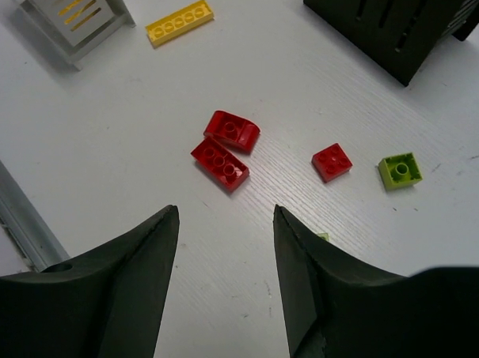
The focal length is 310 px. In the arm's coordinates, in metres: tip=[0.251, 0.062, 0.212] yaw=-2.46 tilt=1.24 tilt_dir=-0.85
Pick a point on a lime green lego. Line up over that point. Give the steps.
Lime green lego: pixel (399, 170)
Spot straight below the gripper: (251, 257)
Gap right in the image: about 0.165 m
Gap up in the image: about 0.092 m
Image right, in the arm's axes = (cos(yaw), sin(yaw)) = (cos(-2.46), sin(-2.46)) = (-0.777, -0.630)
Image up, in the arm's axes = (-sin(yaw), cos(yaw)) = (0.630, -0.777)
Move = gap right * image right + gap up * image up = 0.165 * (-0.777, -0.630) + 0.092 * (0.630, -0.777) = (-0.070, -0.175) m
New position = tip + move = (0.251, 0.062) + (-0.070, -0.175) = (0.181, -0.113) m
Distance to move = sqrt((-0.070)^2 + (-0.175)^2) = 0.188 m
Lined up before the move (within 0.02 m)? 0.188 >= 0.02, so no
